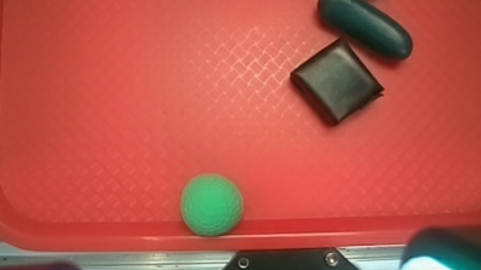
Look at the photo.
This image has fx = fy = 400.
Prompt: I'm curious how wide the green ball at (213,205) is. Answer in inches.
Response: 1.6 inches

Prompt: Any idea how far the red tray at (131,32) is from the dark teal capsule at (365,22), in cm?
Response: 16.7 centimetres

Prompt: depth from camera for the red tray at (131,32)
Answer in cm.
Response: 28.9 centimetres

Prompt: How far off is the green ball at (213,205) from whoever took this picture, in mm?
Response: 248 millimetres

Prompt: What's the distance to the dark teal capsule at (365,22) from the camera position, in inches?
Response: 10.7 inches

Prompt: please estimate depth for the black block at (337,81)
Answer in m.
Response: 0.268 metres

